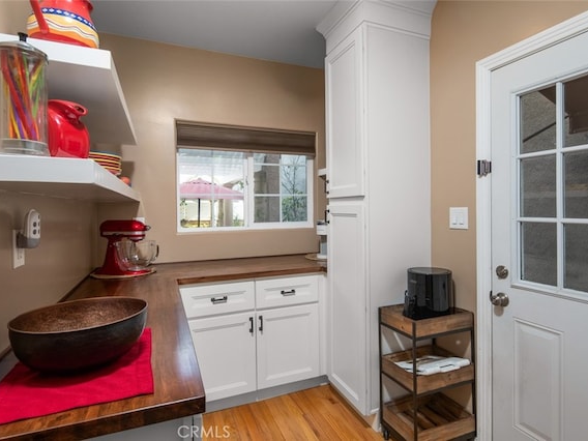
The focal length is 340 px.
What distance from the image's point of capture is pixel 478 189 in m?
1.76

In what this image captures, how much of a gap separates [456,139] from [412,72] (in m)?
0.51

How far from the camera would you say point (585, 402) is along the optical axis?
1.34 m

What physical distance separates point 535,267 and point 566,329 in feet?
0.93

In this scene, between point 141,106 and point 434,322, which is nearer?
point 434,322

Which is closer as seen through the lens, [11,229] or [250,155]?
[11,229]

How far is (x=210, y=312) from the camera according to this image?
2186mm

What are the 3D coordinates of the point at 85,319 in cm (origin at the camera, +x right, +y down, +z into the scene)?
(-65, 31, 107)

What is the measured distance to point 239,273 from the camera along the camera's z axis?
2.24 meters

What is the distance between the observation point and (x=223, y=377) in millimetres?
2220

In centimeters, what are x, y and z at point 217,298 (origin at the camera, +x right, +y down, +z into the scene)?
(-49, 51, 221)

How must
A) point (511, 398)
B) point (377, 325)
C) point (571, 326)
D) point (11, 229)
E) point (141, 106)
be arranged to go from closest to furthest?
point (11, 229)
point (571, 326)
point (511, 398)
point (377, 325)
point (141, 106)

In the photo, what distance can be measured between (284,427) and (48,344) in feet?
5.51

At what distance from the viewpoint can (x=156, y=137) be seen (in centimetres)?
265

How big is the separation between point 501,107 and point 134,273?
2.33 meters

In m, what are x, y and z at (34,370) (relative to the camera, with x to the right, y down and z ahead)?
(-0.62, 0.36, 0.83)

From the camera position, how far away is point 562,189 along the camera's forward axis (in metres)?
1.42

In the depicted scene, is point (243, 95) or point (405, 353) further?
point (243, 95)

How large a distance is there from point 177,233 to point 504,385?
2.35 meters

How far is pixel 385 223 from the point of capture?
2.00 m

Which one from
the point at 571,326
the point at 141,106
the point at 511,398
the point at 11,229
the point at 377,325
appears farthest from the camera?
the point at 141,106

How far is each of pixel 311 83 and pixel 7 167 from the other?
2.72 meters

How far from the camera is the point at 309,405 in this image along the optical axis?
227 centimetres
